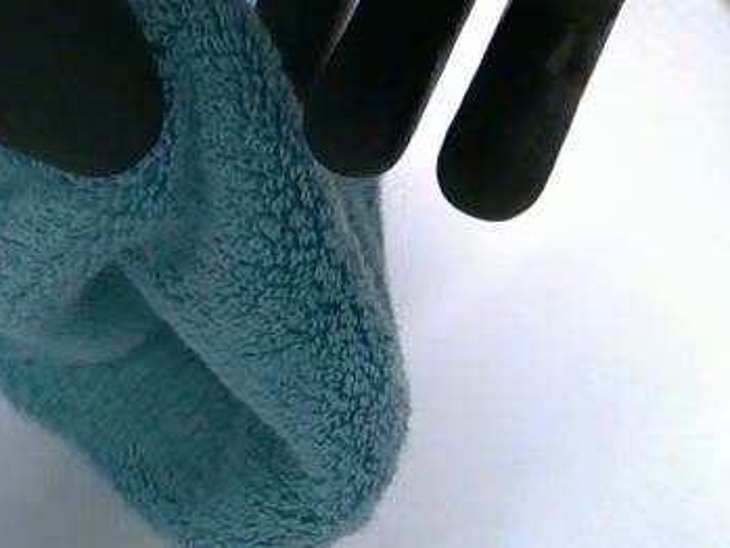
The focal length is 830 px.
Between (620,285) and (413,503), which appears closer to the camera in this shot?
(413,503)

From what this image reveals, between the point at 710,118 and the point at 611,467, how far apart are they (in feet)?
0.873

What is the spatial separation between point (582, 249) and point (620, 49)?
165 millimetres

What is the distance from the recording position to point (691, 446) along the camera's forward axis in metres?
0.441

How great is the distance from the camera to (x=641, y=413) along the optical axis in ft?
1.427

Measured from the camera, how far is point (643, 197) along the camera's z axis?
1.643 feet

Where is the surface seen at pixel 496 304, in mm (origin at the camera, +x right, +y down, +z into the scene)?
(62, 14, 414)

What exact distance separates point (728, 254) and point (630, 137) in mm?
87

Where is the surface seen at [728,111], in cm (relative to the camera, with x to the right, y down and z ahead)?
(23.7, -10.8, 57.4)

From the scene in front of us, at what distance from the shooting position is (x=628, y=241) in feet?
1.578

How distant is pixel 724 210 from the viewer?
53.1 centimetres

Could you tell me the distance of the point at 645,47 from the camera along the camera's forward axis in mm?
562

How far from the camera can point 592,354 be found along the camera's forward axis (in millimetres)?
434

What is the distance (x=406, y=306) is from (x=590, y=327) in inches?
4.34

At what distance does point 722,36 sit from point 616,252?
0.240 m

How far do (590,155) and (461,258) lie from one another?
5.09 inches

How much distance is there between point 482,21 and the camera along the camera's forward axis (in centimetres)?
48.2

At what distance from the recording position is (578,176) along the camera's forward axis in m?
0.482

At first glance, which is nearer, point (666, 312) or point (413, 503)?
point (413, 503)

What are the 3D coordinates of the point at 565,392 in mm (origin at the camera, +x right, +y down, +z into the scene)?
(93, 55, 417)
